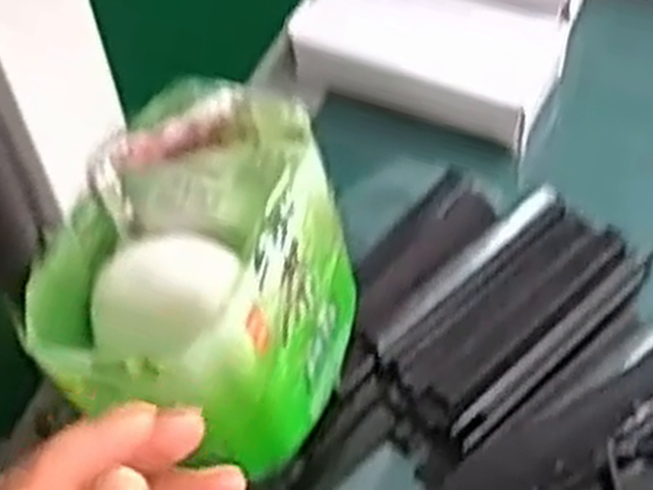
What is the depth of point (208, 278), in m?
0.33
